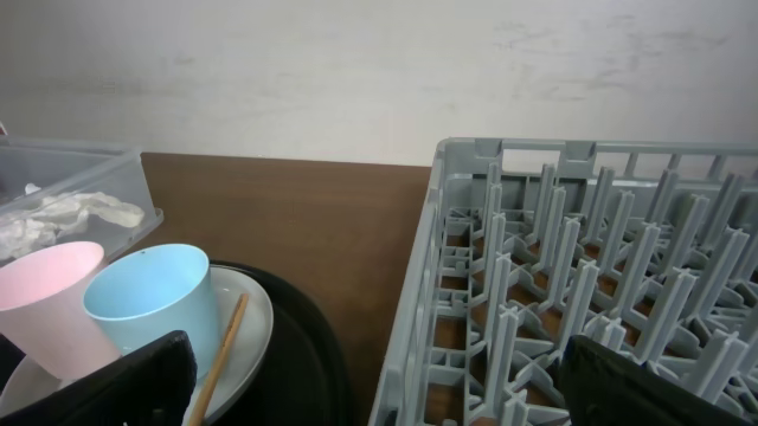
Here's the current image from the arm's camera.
<question>In a per-half count of items, which half's total, right or left, does the plate located at (30, 385) not add to?
(a) left
(b) right</question>
<answer>(b) right</answer>
<question>If the plate located at (30, 385) were pushed to the right in the image, would it end up nearer the photo's centre?
(a) no
(b) yes</question>
<answer>(b) yes</answer>
<question>Would a gripper entering from the right border of the photo reach the small pink cup located at (49, 326) sooner than one entering from the left border?
(a) yes
(b) no</question>
<answer>(b) no</answer>
<question>To hide the small pink cup located at (49, 326), which half of the photo should you cover, the right or left?
(a) left
(b) right</question>
<answer>(a) left</answer>
